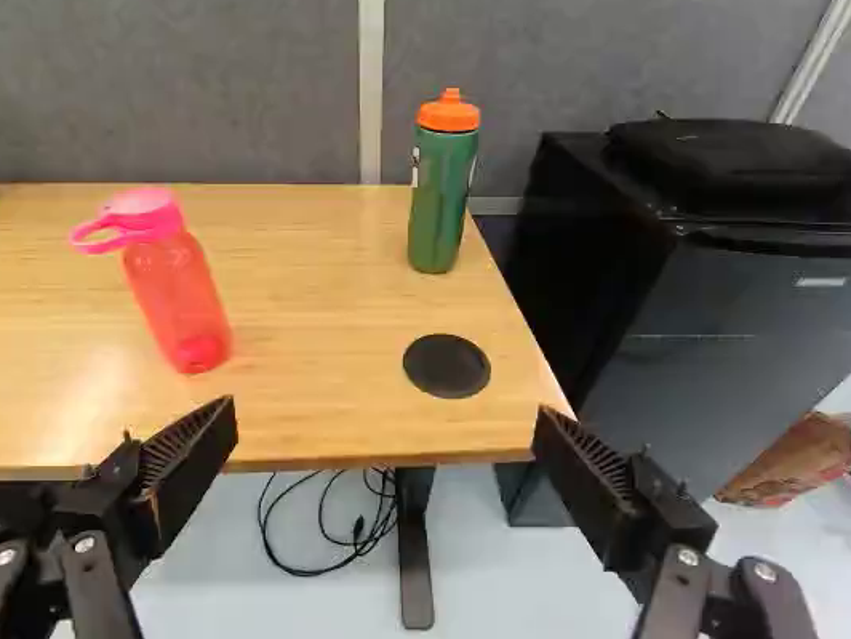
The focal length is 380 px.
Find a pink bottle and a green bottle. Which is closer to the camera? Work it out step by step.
Pink bottle: pixel (178, 297), depth ≈ 33.4 cm
Green bottle: pixel (440, 199), depth ≈ 47.2 cm
Depths: 33.4 < 47.2
Closer: pink bottle
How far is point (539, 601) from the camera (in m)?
0.817
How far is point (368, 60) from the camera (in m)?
0.681
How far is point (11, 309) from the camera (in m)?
0.446
